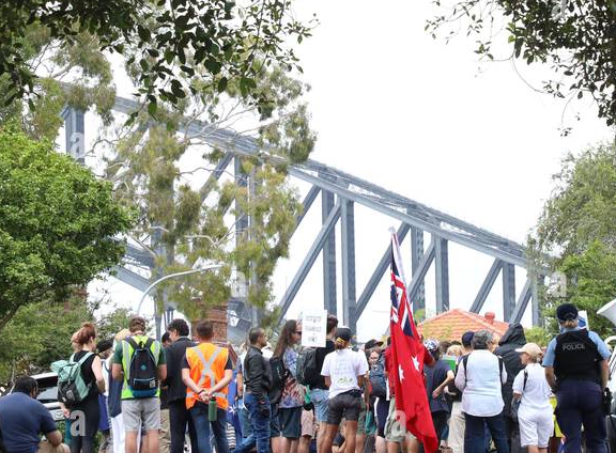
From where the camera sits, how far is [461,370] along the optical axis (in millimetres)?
20344

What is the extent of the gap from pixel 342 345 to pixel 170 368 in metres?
2.28

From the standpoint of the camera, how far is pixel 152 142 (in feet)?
203

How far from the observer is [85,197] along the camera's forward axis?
4715 cm

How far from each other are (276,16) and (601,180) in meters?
46.2

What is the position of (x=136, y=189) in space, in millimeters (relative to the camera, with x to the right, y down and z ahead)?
(-5763, -1244, 61918)

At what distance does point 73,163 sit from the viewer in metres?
48.8

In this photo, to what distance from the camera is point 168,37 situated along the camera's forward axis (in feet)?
51.3

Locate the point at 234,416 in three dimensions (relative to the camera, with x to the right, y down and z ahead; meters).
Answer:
(-0.96, 2.49, 24.17)

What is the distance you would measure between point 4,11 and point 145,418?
589 cm

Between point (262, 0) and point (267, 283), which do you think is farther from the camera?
point (267, 283)

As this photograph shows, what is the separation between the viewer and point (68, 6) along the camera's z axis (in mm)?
16222

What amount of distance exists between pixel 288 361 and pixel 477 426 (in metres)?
2.54

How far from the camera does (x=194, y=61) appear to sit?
1605 cm

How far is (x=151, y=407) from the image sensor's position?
20414 mm

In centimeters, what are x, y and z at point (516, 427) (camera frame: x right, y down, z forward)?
(250, 242, 2191)

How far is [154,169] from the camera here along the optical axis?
203 feet

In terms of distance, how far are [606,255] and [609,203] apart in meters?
5.50

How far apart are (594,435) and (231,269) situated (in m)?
49.6

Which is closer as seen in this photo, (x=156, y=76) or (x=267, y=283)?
(x=156, y=76)
